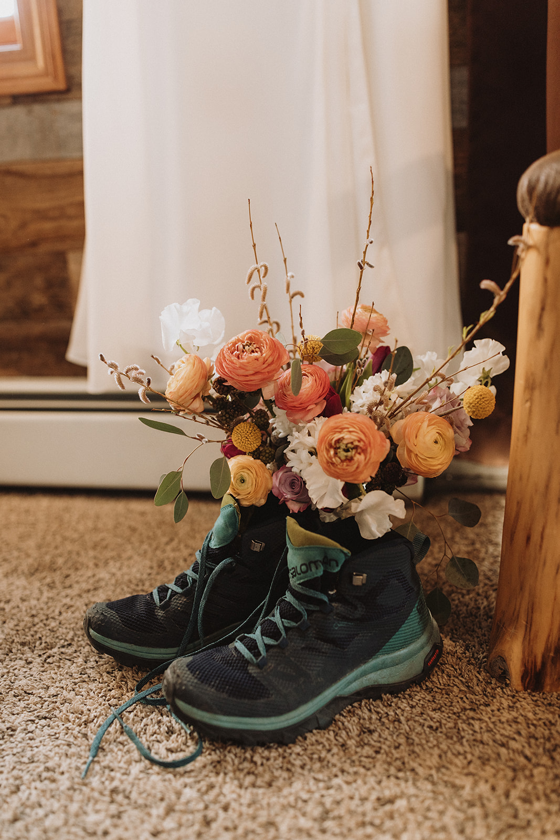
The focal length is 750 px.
the pair of hiking boot at (278, 625) to the boot rubber sole at (326, 702) dist: 3 inches
Euclidean distance the point at (18, 716) to the flower bouquet at (325, 410): 16 inches
spatial distance the point at (532, 297) to the point at (460, 660): 14 inches
distance camera to the pair of hiking boot: 27 inches
the flower bouquet range from camera: 28 inches
range to the boot rubber sole at (326, 702): 26 inches
depth reading for the point at (323, 589): 27 inches
